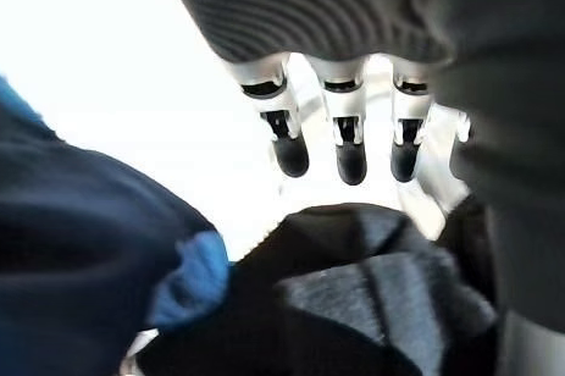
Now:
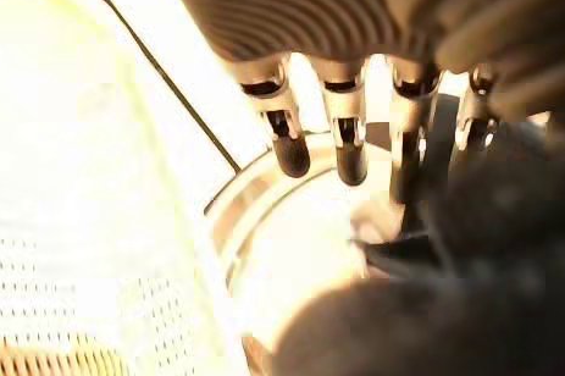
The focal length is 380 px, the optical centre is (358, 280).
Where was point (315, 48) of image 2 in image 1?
on the gripper
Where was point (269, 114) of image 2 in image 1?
on the gripper
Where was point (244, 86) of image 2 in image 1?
on the gripper
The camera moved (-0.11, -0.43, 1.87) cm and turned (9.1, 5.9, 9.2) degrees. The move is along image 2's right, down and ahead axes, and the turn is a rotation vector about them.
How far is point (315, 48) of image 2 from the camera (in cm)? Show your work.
Same point in image 1: it moves with the camera, so can't triangulate
Depth ≈ 7.1 cm
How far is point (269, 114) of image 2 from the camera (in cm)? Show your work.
Same point in image 1: it moves with the camera, so can't triangulate
Depth ≈ 11.2 cm
